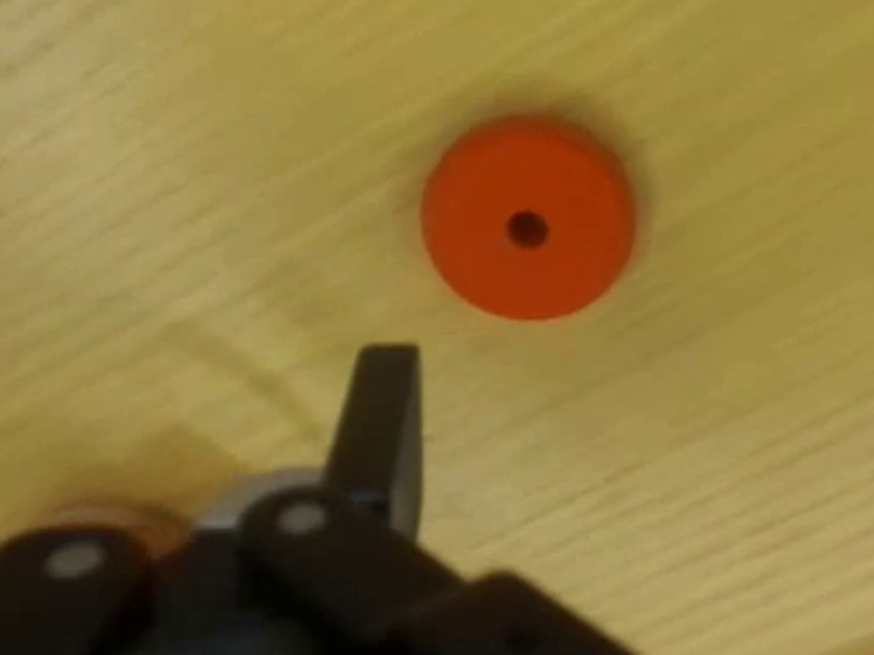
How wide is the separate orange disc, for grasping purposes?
3.7 cm
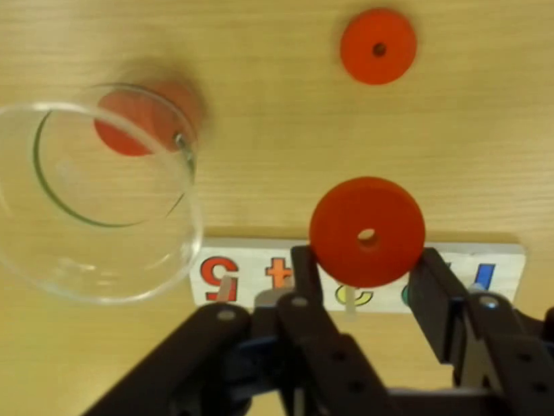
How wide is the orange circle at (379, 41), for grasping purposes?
3.7 cm
